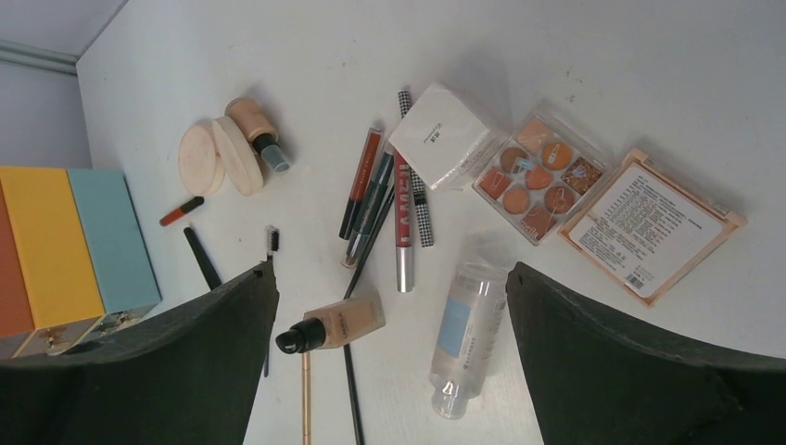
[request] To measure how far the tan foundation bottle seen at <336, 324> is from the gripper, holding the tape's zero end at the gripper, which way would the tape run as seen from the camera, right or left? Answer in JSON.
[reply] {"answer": "left"}
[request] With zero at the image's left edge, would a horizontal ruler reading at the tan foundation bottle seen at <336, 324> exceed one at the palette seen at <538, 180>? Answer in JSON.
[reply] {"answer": "no"}
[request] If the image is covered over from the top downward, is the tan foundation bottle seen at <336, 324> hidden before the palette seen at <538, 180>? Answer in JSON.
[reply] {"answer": "no"}
